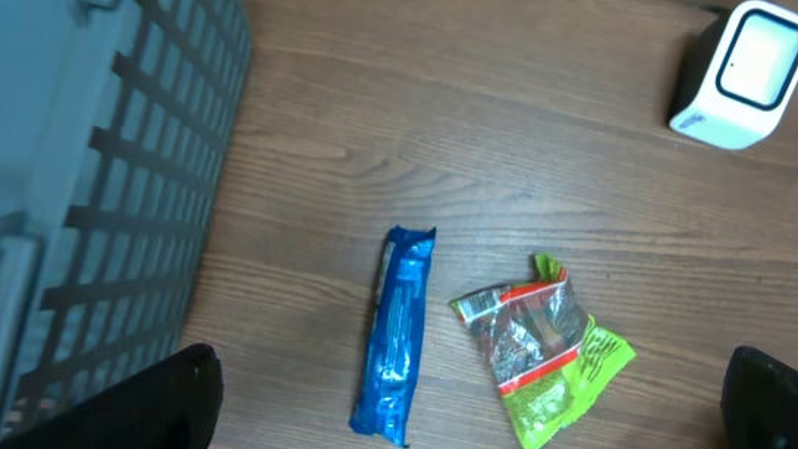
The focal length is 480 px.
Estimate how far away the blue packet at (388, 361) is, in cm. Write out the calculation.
True size ≈ 17.3 cm
Opposite edges: (378, 433), (409, 231)
Size in pixels = sqrt((409 - 378)^2 + (433 - 231)^2) = 204 px
Depth = focal length * true size / size in pixels = 480 * 17.3 / 204 = 40.7 cm
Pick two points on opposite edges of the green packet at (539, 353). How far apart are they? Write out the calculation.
True size ≈ 11.2 cm
Opposite edges: (494, 378), (595, 323)
Size in pixels = sqrt((595 - 494)^2 + (378 - 323)^2) = 115 px
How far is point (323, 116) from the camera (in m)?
0.464
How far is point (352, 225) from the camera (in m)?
0.455
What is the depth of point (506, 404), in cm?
43.4
